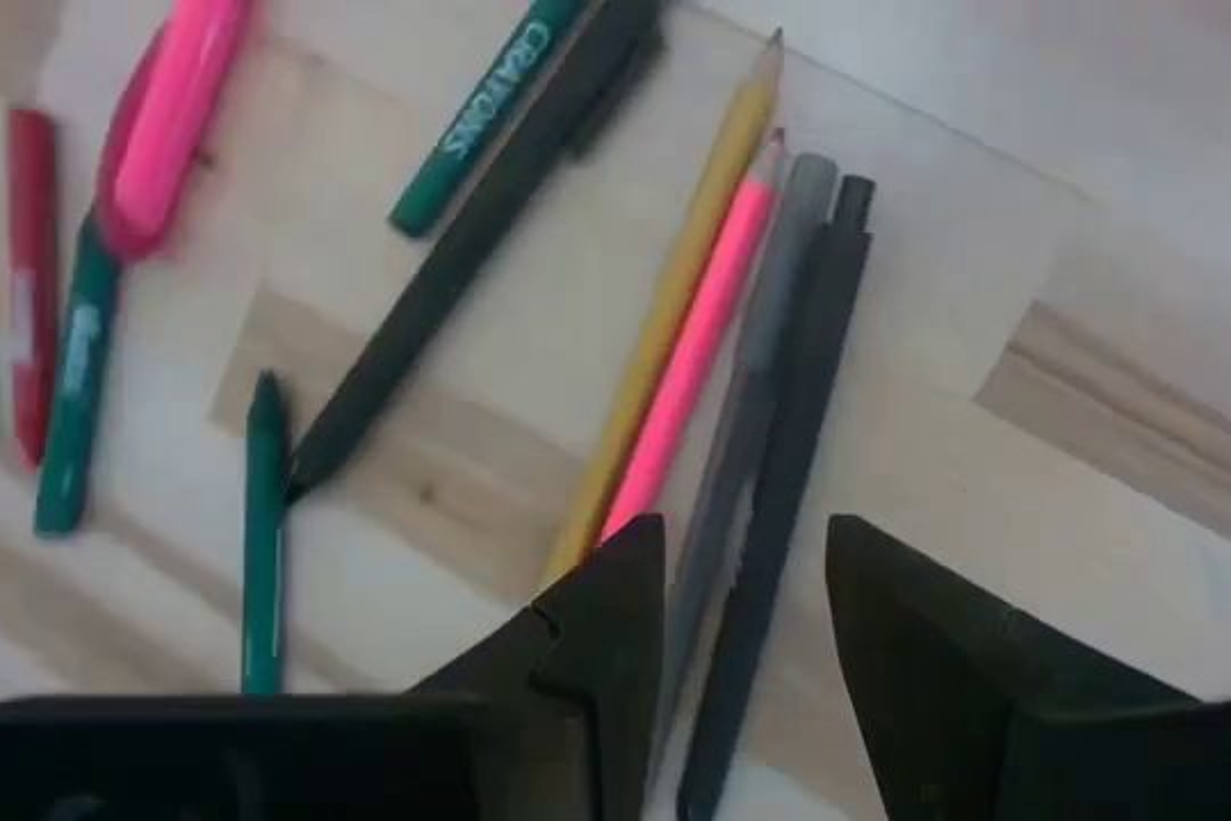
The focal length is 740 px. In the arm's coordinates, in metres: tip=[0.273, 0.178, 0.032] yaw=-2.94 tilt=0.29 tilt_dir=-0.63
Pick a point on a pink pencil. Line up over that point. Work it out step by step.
Pink pencil: pixel (687, 366)
Spot straight below the gripper: (772, 480)
Gap right in the image ≈ -0.018 m
Gap up in the image ≈ 0.023 m
Image right, in the arm's axes = (cos(yaw), sin(yaw)) = (cos(-2.94), sin(-2.94)) = (-0.980, -0.200)
Image up, in the arm's axes = (-sin(yaw), cos(yaw)) = (0.200, -0.980)
Move = gap right × image right + gap up × image up = -0.018 × (-0.980, -0.200) + 0.023 × (0.200, -0.980) = (0.022, -0.019) m
New position = tip + move = (0.273, 0.178) + (0.022, -0.019) = (0.295, 0.159) m
Length of the move = √(0.022² + (-0.019)²) = 0.029 m
Lined up already (within 0.02 m)? 0.029 ≥ 0.02, so no
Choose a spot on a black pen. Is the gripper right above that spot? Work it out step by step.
Black pen: pixel (785, 468)
Spot straight below the gripper: (772, 480)
Gap right in the image ≈ 0.003 m
Gap up in the image ≈ 0.003 m
Image right, in the arm's axes = (cos(yaw), sin(yaw)) = (cos(-2.94), sin(-2.94)) = (-0.980, -0.200)
Image up, in the arm's axes = (-sin(yaw), cos(yaw)) = (0.200, -0.980)
Move = gap right × image right + gap up × image up = 0.003 × (-0.980, -0.200) + 0.003 × (0.200, -0.980) = (-0.002, -0.004) m
New position = tip + move = (0.273, 0.178) + (-0.002, -0.004) = (0.271, 0.174) m
Length of the move = √((-0.002)² + (-0.004)²) = 0.004 m
Lined up (within 0.02 m)? 0.004 < 0.02, so yes
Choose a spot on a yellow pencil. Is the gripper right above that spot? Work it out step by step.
Yellow pencil: pixel (671, 297)
Spot straight below the gripper: (772, 480)
Gap right in the image ≈ -0.022 m
Gap up in the image ≈ 0.037 m
Image right, in the arm's axes = (cos(yaw), sin(yaw)) = (cos(-2.94), sin(-2.94)) = (-0.980, -0.200)
Image up, in the arm's axes = (-sin(yaw), cos(yaw)) = (0.200, -0.980)
Move = gap right × image right + gap up × image up = -0.022 × (-0.980, -0.200) + 0.037 × (0.200, -0.980) = (0.029, -0.032) m
New position = tip + move = (0.273, 0.178) + (0.029, -0.032) = (0.302, 0.146) m
Length of the move = √(0.029² + (-0.032)²) = 0.043 m
Lined up (within 0.02 m)? 0.043 ≥ 0.02, so no
